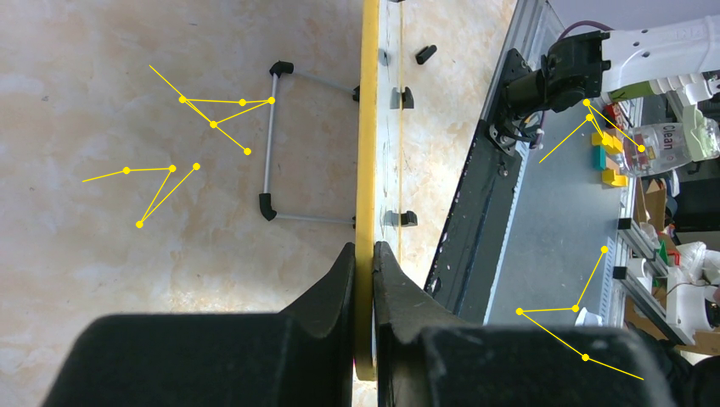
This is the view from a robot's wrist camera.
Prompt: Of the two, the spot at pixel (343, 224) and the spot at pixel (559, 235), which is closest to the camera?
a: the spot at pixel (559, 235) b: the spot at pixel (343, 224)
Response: b

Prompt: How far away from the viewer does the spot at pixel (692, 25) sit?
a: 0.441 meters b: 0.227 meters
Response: a

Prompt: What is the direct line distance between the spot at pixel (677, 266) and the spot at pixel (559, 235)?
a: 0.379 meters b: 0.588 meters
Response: b

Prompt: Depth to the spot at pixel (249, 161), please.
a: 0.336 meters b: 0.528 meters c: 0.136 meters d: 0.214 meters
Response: a

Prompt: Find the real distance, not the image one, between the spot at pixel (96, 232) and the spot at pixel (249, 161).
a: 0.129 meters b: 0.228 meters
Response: a

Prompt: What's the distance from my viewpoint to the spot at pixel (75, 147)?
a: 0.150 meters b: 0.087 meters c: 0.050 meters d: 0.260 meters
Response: d

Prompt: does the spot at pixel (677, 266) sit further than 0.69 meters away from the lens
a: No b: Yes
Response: b

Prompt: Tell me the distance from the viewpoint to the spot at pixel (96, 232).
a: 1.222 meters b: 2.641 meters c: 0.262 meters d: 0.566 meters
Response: c

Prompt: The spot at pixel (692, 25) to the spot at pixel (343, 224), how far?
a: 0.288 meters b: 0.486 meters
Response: b

